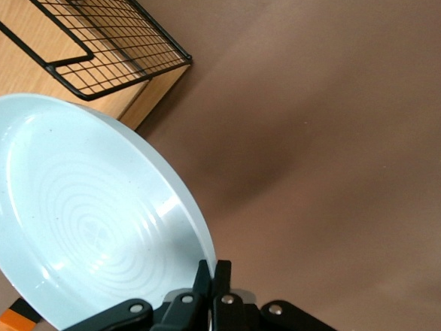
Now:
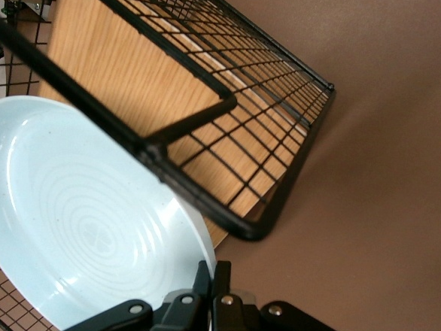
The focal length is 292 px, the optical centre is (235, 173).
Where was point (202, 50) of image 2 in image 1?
[83, 26]
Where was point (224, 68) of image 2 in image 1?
[96, 38]
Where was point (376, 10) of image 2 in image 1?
[215, 11]
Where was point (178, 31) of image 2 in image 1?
[70, 14]
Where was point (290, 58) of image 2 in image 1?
[162, 33]
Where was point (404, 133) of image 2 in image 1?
[233, 93]
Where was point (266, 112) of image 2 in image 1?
[114, 64]
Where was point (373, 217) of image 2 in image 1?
[217, 149]
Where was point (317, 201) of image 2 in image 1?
[182, 136]
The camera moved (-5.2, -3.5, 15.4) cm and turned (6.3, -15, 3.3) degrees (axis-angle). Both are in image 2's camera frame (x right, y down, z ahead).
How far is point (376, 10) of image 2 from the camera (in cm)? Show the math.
Match in image 1: (215, 11)
Lens distortion: small
Corrected for the turn = (215, 11) rotated by (-6.3, 15, -3.3) degrees = (283, 48)
Disparity in x = 283 - 376 = -93 px
Pixels from centre = 283 - 235 = 48 px
Depth = (focal length * move right - pixels from centre * move ahead) / disparity = (292 * (-5.2) - 48 * 15.4) / (-93) = (-1518.4 - 739.2) / (-93) = -2257.6 / (-93) = 24.3 cm
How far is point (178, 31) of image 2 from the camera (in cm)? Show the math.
Match in image 1: (70, 14)
Lens distortion: small
Corrected for the turn = (70, 14) rotated by (-6.3, 15, -3.3) degrees = (158, 73)
Disparity in y = 73 - 31 = 42 px
Pixels from centre = 73 - 173 = -100 px
Depth = (focal length * move down - pixels from centre * move ahead) / disparity = (292 * (-3.5) - (-100) * 15.4) / 42 = (-1022 - (-1540)) / 42 = 518 / 42 = 12.3 cm
